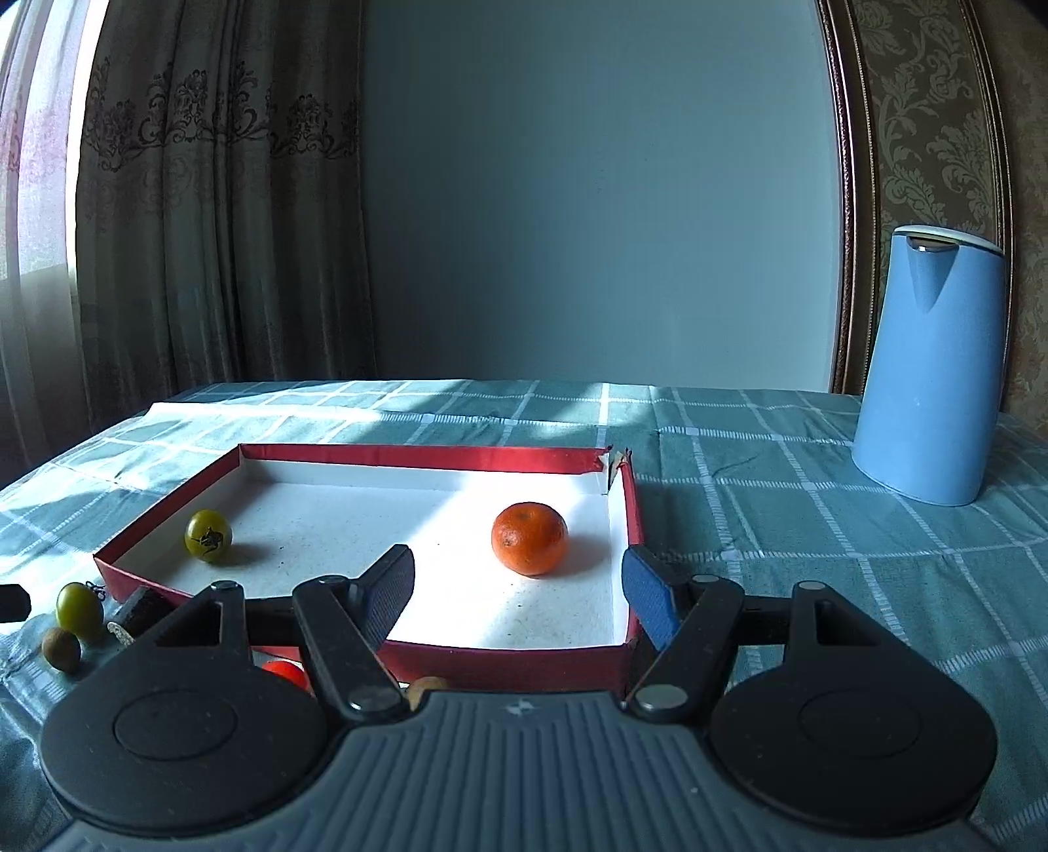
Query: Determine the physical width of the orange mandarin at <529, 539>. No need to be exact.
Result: 4 centimetres wide.
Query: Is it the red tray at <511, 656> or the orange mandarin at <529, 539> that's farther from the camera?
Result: It's the orange mandarin.
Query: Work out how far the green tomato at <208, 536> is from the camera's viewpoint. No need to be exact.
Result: That's 26 centimetres.
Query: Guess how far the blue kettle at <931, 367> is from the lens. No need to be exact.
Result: Looks like 29 centimetres.
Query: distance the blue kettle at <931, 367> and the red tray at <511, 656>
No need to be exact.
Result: About 38 centimetres, straight-line.
